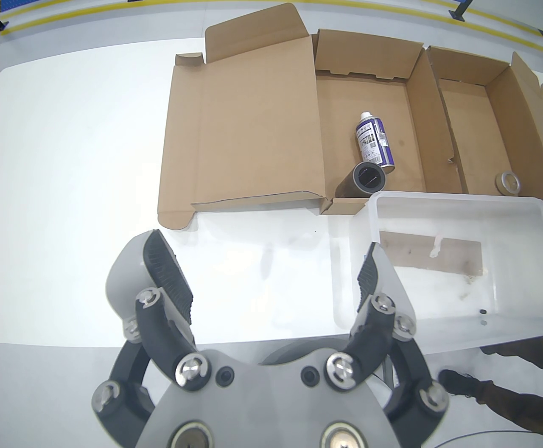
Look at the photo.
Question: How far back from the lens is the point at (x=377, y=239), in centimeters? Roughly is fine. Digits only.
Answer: 25

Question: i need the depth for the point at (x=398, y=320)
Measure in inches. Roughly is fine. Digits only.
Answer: 3

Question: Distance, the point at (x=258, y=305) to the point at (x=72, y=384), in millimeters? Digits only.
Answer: 318

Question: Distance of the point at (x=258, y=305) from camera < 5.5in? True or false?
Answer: False

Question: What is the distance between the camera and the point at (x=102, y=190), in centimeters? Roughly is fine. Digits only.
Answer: 34

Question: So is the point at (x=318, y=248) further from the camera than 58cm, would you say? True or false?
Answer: False

